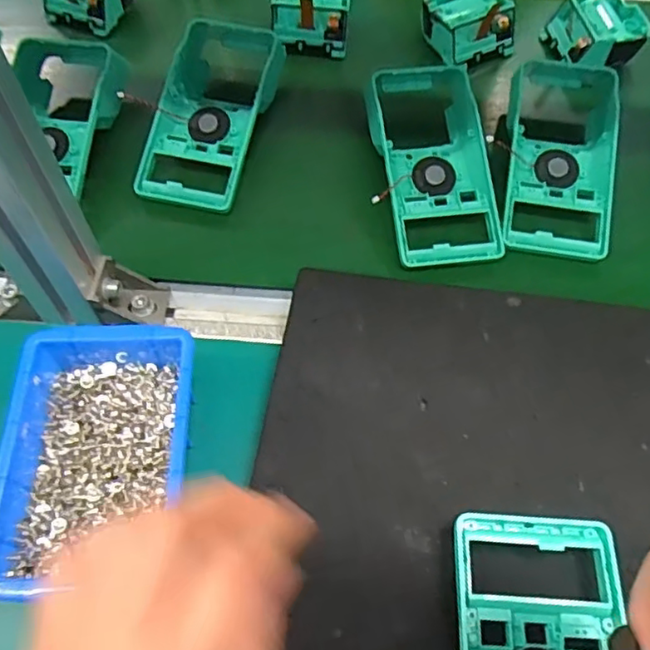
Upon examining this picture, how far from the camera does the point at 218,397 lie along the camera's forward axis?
0.399 metres

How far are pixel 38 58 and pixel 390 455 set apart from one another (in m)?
0.456

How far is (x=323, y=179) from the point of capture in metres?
0.506

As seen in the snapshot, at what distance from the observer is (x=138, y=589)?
0.198 meters

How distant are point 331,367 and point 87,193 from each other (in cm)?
25.5

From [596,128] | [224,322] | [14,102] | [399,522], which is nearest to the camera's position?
[14,102]

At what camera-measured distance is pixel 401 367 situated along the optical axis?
377 mm

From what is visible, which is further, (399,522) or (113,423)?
(113,423)

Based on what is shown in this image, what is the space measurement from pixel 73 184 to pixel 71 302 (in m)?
0.128

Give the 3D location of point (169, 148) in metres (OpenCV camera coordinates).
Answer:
(-0.128, -0.145, 0.491)

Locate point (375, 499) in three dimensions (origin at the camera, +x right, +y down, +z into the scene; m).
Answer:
(0.028, 0.097, 0.334)

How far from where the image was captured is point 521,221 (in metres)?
0.481

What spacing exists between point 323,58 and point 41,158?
1.107ft

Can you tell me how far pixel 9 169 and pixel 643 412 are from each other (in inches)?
14.79

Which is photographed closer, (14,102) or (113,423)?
(14,102)

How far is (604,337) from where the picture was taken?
38.5cm

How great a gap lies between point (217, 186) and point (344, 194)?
0.344 ft

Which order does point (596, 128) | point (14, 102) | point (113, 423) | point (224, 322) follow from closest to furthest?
1. point (14, 102)
2. point (113, 423)
3. point (224, 322)
4. point (596, 128)

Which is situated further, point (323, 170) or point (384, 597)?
point (323, 170)

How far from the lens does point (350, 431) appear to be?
35.5 cm

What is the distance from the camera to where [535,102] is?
575 millimetres

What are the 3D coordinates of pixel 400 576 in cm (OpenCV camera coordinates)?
(3.9, 13.1, 31.2)

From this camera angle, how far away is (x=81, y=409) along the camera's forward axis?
365mm
